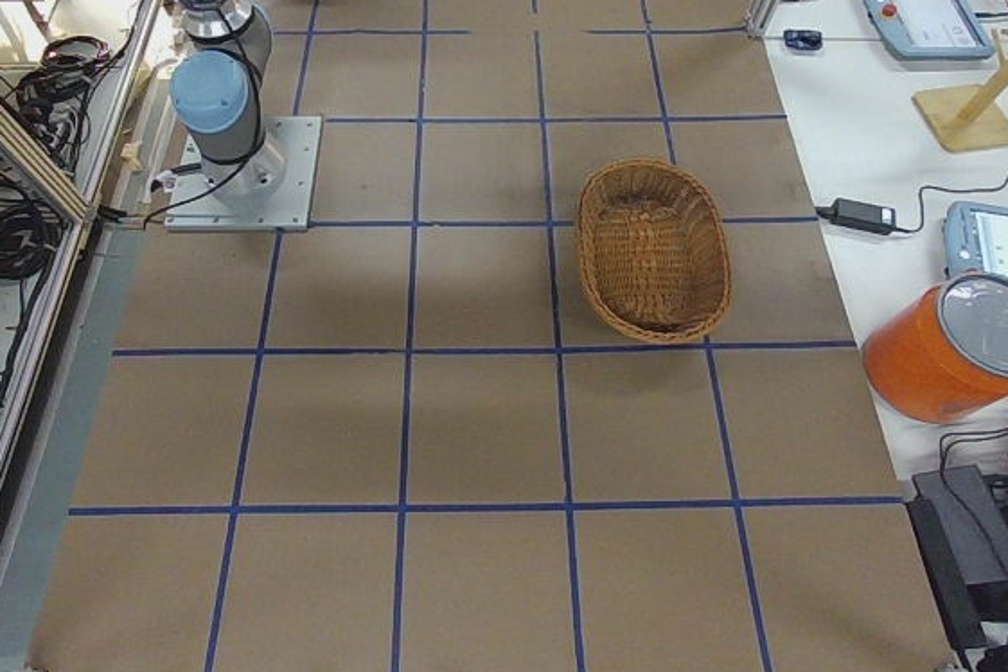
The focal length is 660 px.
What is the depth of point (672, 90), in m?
1.341
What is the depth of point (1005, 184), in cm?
131.1
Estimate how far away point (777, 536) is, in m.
0.925
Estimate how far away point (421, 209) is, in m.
1.199
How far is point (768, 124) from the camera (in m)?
1.291
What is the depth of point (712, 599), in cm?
88.6
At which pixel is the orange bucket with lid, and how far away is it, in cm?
(962, 345), 92.1 cm
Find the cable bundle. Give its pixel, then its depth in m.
(17, 241), 1.988 m
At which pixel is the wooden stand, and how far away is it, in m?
(971, 115), 1.362 m
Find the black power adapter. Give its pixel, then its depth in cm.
(841, 211), 126.1 cm
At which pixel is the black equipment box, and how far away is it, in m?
(987, 539), 0.902 m
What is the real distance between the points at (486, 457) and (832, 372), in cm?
55.8
